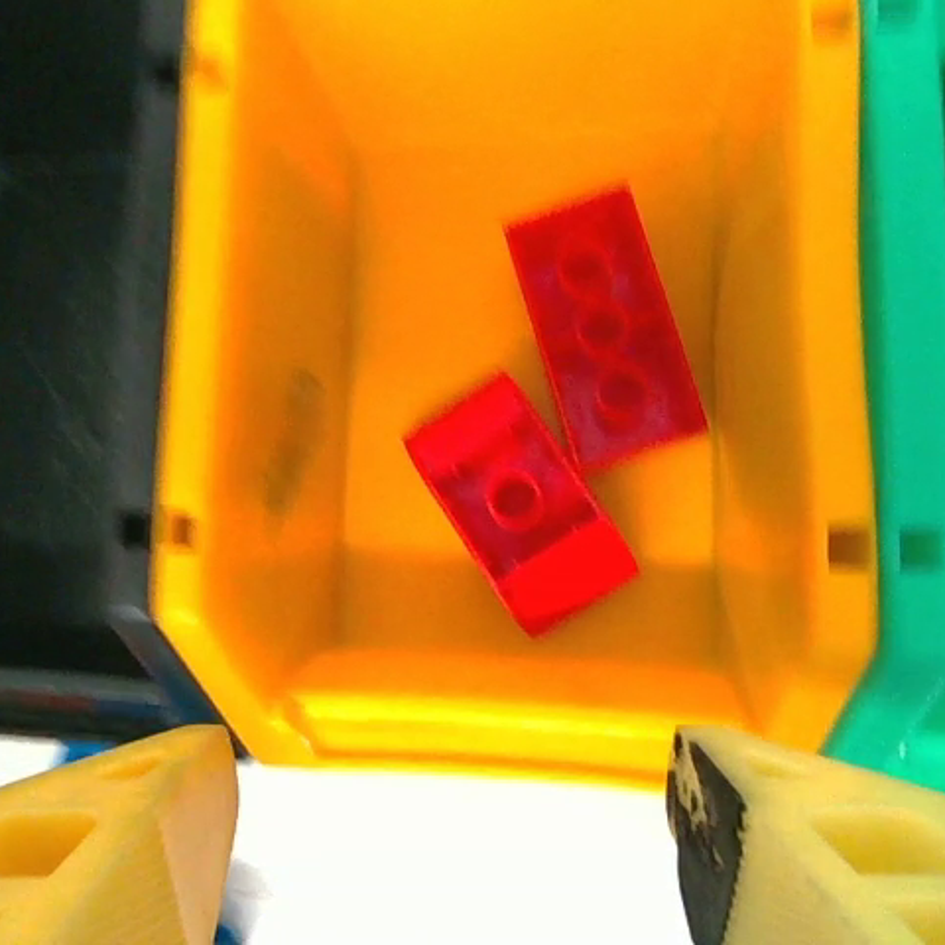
- Which direction, right or left, would a robot push the small red lego @ [514, 497] to get it to the orange bin @ [371, 138]?
= left
- Tell me if the orange bin @ [371, 138] is up or down from the small red lego @ [514, 497] in this photo.
= up
- Determine whether a 4 cm forward translation of the gripper moves the fingertips beyond the point level with the small red lego @ [514, 497]. (yes/no)
= No
